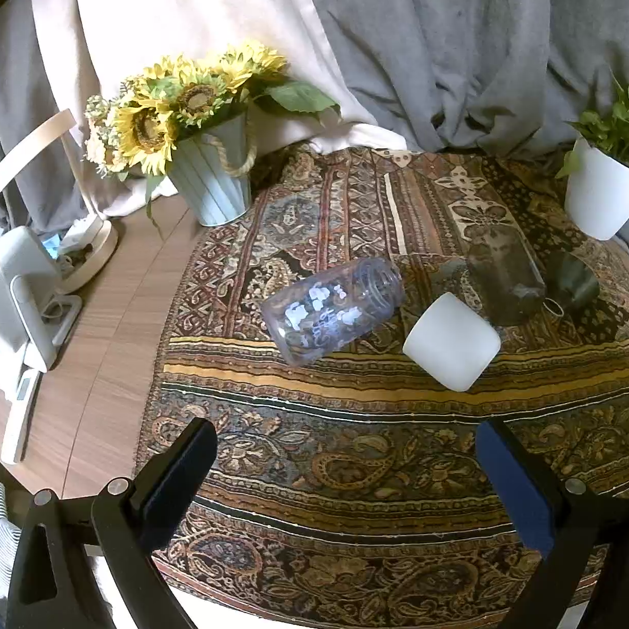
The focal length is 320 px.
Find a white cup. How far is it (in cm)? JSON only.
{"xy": [451, 341], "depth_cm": 23.6}
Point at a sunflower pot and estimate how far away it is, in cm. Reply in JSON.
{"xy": [214, 187], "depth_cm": 38.2}
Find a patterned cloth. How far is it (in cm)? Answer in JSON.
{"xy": [345, 506], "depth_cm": 22.1}
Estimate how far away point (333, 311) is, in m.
0.262
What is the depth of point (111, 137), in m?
0.235
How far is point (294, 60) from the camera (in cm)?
33.4
